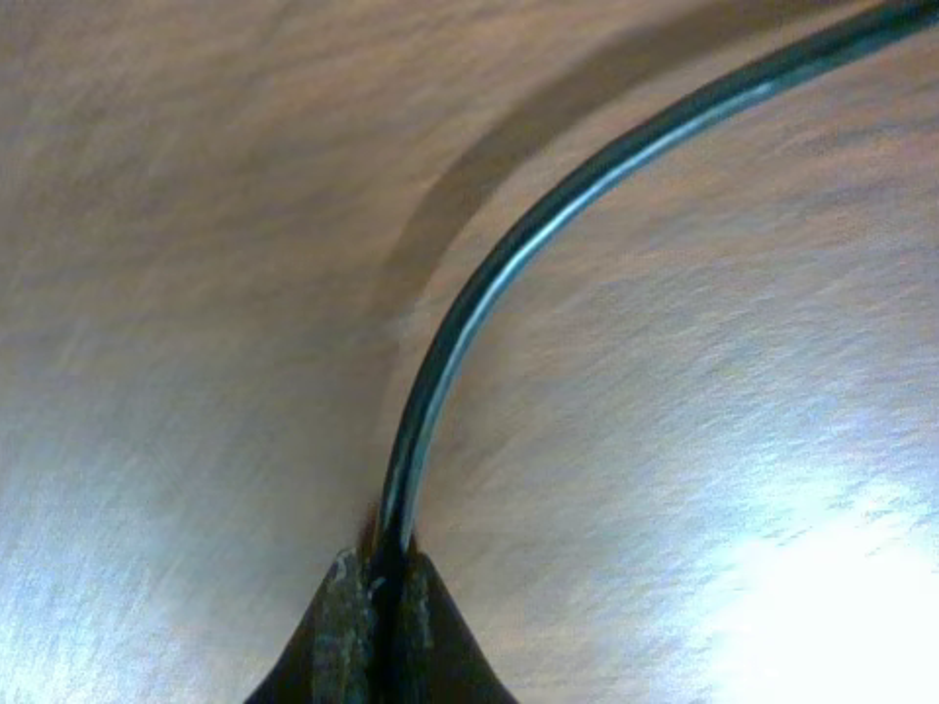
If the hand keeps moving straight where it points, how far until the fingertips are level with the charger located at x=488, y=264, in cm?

1.4 centimetres ahead.

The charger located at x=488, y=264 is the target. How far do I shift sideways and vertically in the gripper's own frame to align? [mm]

It's 13 millimetres to the right and 45 millimetres up in the gripper's frame.

